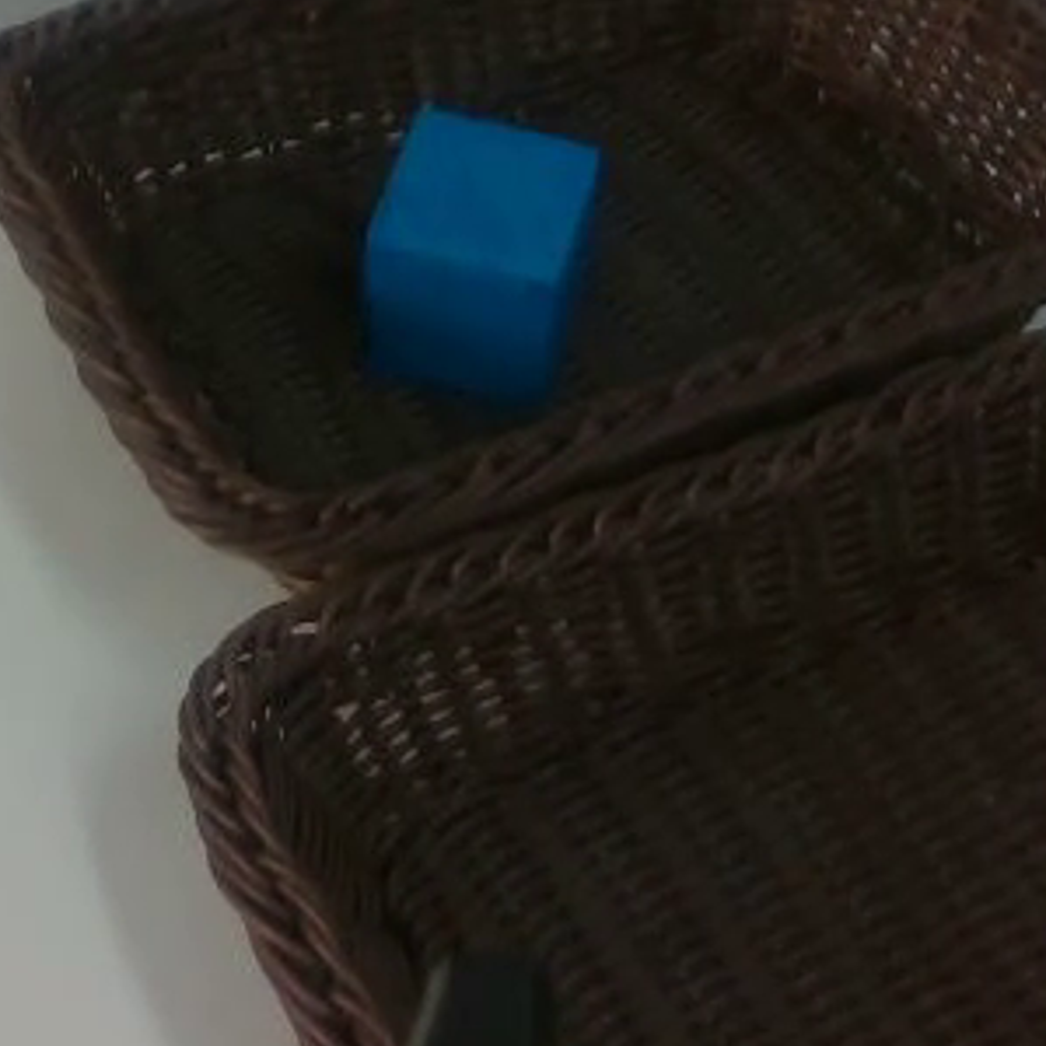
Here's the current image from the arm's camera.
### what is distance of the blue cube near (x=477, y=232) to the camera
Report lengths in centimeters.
It's about 52.9cm away.

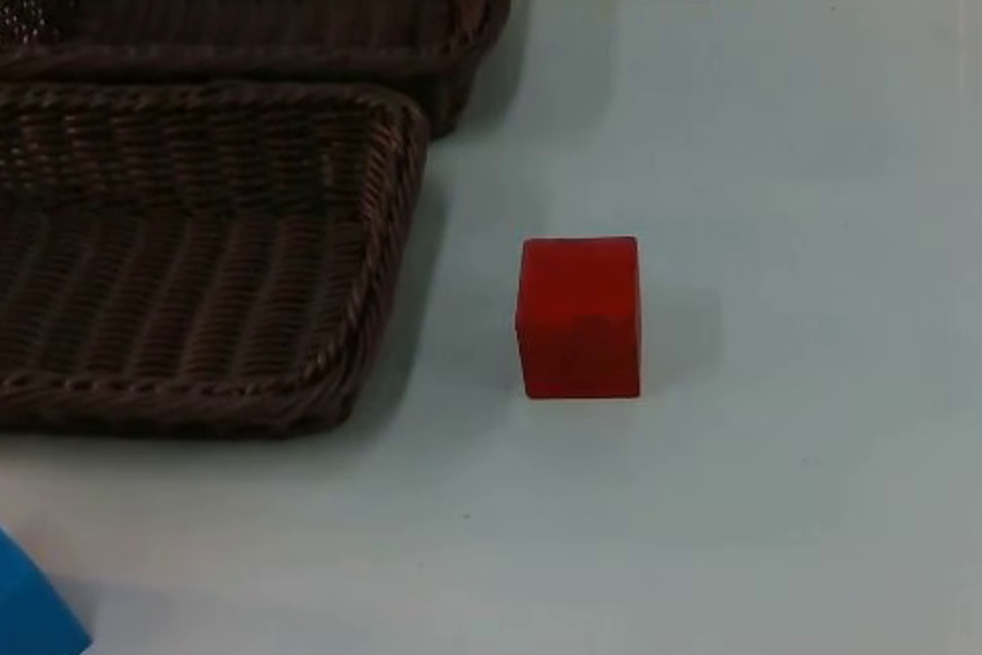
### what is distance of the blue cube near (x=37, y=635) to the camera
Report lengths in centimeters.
It's about 42.9cm away.

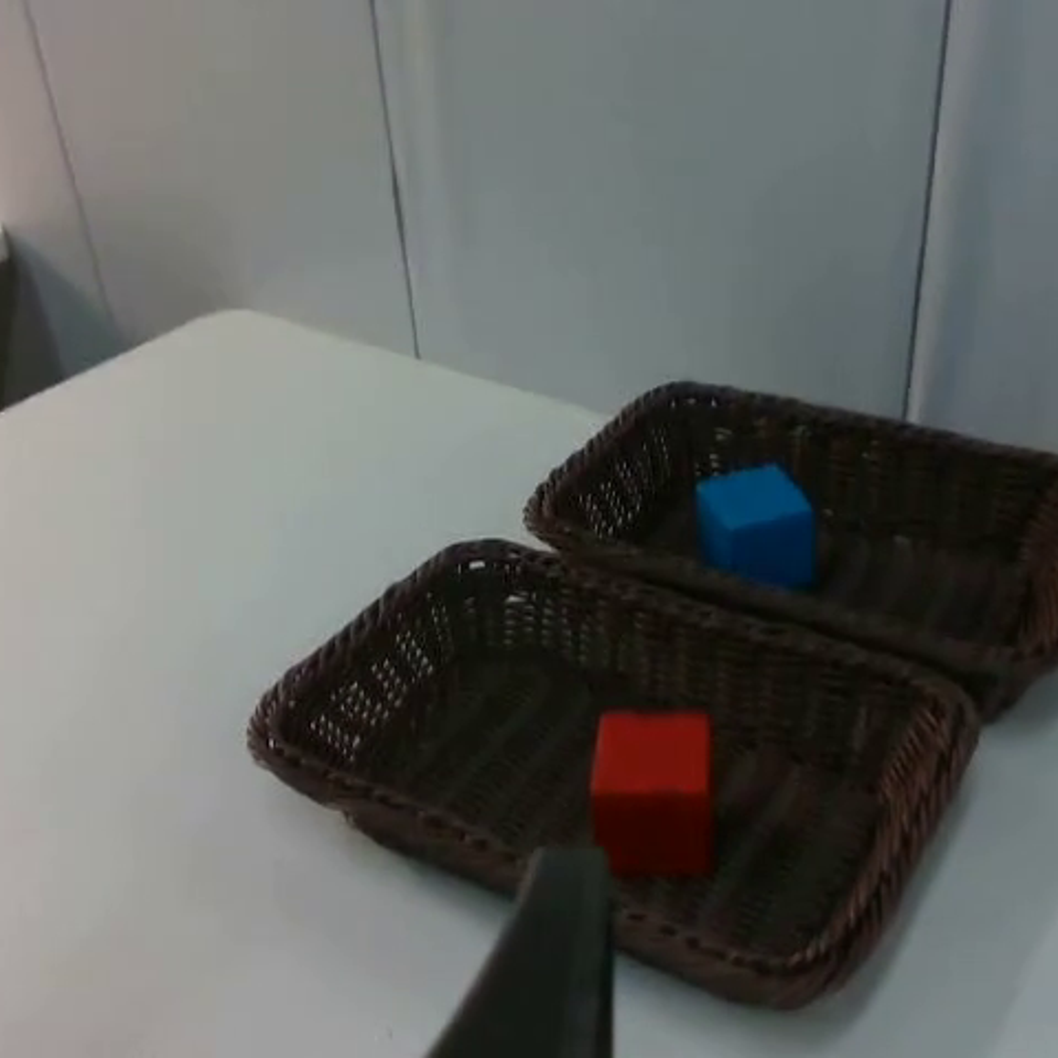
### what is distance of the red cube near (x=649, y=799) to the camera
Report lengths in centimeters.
It's about 55.3cm away.

